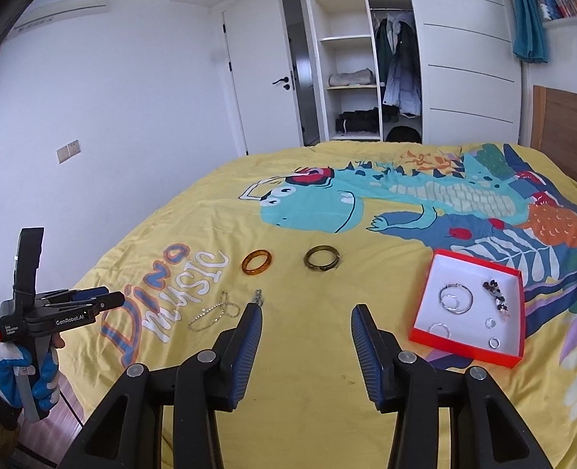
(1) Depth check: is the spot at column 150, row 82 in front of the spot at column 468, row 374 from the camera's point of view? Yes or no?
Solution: no
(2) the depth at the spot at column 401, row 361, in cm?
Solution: 7cm
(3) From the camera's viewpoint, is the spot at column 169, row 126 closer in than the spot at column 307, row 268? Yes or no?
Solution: no
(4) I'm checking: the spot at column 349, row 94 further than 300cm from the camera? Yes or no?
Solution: no
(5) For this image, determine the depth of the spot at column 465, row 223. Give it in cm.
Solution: 53cm
